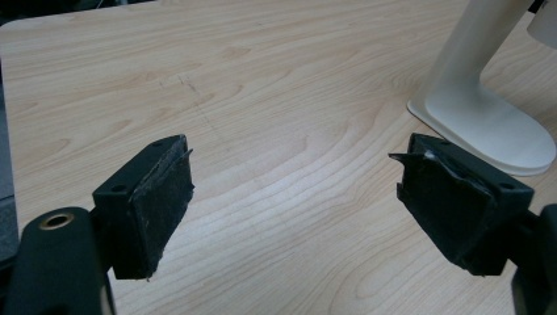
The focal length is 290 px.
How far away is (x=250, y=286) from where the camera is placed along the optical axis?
0.18 meters

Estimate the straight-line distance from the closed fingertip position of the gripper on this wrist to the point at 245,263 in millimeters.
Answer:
114

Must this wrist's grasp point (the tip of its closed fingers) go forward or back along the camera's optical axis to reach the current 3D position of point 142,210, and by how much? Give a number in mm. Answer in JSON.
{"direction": "back", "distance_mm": 35}

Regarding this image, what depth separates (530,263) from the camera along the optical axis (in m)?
0.07

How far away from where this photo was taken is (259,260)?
191mm

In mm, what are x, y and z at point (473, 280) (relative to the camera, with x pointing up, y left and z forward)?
(-85, -134, 195)

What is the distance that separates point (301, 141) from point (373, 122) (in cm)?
8.3

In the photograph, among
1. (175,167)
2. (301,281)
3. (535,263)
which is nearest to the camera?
(535,263)

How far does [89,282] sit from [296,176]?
0.19 meters

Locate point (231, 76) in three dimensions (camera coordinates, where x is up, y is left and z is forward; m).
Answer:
(0.091, 0.052, 0.318)

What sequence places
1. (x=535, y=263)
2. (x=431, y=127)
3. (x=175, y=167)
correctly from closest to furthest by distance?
(x=535, y=263), (x=175, y=167), (x=431, y=127)

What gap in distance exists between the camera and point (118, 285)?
0.17 metres

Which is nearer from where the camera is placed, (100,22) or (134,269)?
(134,269)

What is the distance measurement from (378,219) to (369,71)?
0.21m

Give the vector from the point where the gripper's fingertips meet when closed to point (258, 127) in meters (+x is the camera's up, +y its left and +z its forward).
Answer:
(0.024, 0.024, 0.163)

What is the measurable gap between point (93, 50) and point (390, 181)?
0.35 metres

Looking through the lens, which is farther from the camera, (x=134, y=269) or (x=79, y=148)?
(x=79, y=148)

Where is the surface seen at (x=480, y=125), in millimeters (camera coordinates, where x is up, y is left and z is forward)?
(33, -203, 285)

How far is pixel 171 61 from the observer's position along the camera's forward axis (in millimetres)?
327

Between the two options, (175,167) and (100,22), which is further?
(100,22)

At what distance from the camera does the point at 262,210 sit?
215 mm

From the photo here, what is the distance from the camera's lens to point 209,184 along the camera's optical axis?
22.6 cm

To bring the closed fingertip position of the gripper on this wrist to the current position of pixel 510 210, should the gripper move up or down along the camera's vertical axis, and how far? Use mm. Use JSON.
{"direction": "down", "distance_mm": 18}

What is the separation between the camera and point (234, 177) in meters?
0.23

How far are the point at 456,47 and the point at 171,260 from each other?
28.9 centimetres

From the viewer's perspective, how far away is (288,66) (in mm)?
342

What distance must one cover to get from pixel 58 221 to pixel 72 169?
7.34 inches
